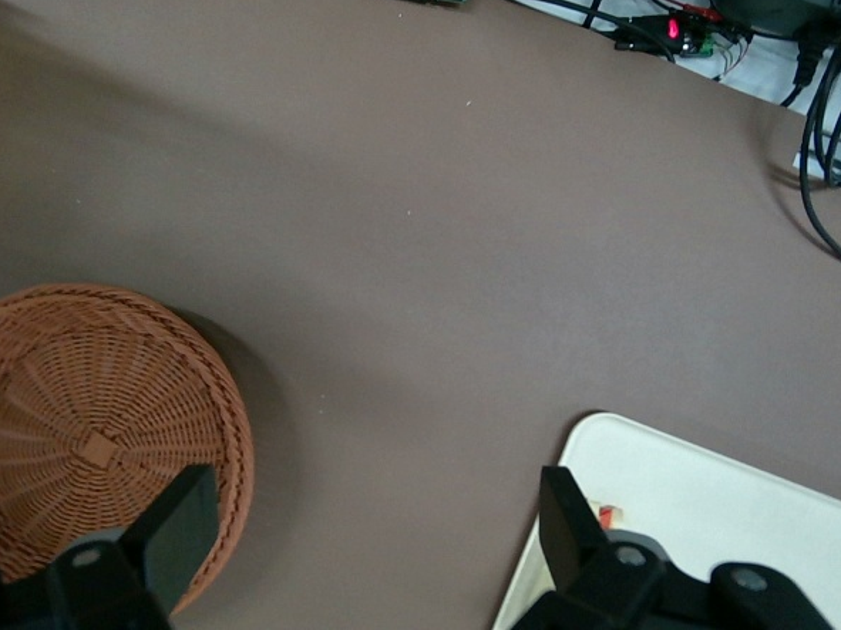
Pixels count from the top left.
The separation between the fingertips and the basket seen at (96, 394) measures 17 in.
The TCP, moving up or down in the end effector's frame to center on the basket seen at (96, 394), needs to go 3 in down.
